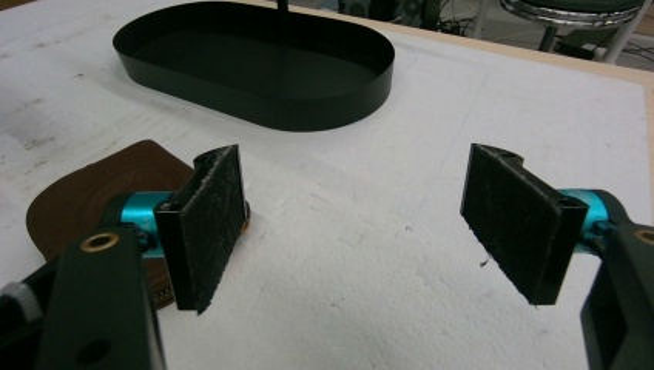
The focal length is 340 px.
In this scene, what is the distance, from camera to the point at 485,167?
0.10 m

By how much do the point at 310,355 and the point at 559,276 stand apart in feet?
0.36

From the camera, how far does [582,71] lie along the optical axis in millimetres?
317

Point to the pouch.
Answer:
(76, 201)

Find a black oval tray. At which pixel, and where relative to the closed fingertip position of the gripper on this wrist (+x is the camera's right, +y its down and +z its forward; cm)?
[255, 105], offset (-6.4, -6.7, 14.6)

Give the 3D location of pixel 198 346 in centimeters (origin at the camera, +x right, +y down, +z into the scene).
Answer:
(-5.9, 7.5, 15.4)

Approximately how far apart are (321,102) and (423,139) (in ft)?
0.27

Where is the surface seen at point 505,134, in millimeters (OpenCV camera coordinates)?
(136, -38, 254)

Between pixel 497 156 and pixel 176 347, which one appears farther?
pixel 176 347

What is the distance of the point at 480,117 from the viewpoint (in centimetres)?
27.0

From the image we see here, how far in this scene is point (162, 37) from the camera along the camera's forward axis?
0.40m

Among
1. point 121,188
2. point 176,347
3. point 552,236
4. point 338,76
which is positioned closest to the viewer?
point 552,236

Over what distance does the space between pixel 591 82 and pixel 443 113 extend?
15.2cm

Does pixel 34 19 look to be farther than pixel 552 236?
Yes

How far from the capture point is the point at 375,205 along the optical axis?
0.21 meters

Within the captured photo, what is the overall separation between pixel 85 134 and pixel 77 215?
0.13 meters

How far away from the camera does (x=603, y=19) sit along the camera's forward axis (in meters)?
0.77

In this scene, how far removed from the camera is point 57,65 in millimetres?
365

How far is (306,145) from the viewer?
0.828ft
